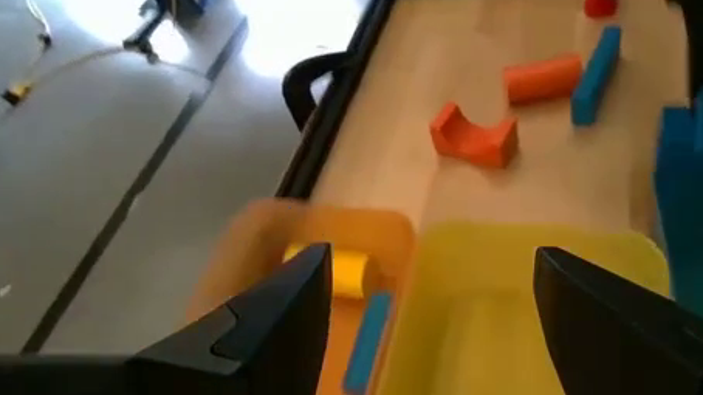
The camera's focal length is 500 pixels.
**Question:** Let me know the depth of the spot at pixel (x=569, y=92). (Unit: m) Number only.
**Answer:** 0.40

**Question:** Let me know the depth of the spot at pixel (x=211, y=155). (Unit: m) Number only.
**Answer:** 1.84

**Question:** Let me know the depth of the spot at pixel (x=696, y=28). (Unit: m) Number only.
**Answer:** 0.28

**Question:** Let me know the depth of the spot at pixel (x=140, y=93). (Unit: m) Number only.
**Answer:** 2.24

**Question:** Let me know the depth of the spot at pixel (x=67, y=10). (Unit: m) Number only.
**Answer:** 3.07

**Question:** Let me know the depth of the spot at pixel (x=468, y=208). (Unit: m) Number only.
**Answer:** 0.37

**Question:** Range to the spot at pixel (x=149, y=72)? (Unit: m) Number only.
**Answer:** 2.35

